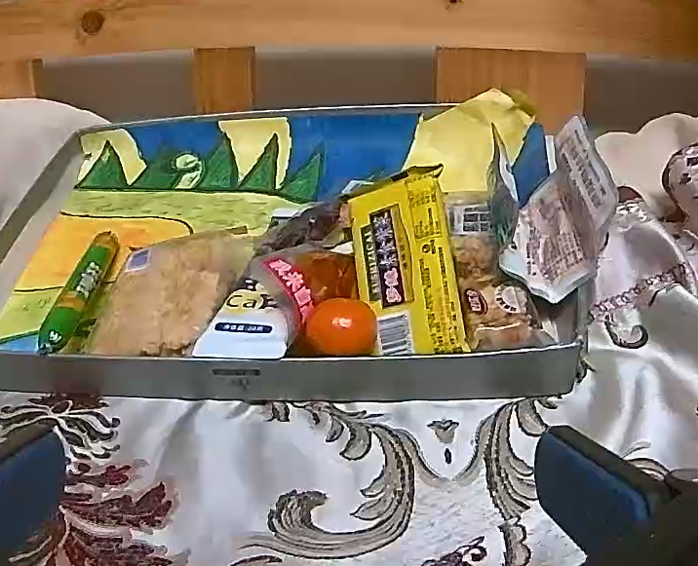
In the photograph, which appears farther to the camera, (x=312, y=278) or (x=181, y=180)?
(x=181, y=180)

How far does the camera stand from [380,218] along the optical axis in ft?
1.226

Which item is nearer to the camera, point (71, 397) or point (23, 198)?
point (71, 397)

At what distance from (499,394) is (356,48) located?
31.4 centimetres

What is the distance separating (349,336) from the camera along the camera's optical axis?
341mm

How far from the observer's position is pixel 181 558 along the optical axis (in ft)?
0.879

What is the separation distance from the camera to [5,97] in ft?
1.836

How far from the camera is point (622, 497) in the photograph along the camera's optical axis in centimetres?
9.6

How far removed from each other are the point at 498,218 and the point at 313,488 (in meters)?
0.175

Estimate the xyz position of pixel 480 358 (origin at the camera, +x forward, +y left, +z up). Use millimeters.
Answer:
(330, -60, -34)

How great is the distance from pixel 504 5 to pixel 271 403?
347mm

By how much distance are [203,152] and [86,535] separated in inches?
13.22

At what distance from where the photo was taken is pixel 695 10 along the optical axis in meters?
0.504

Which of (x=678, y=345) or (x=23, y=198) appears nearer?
(x=678, y=345)

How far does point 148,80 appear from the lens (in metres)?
0.560

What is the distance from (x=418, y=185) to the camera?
14.57 inches

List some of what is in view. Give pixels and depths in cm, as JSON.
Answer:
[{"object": "green stick", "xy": [80, 294], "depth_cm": 39.4}, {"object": "metal tray", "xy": [263, 377], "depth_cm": 34.7}, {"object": "crumbly rice bar", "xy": [168, 304], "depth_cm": 39.1}, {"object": "yellow packet", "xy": [407, 270], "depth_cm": 35.9}]

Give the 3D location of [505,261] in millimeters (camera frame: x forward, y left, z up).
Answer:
(355, -77, 10)
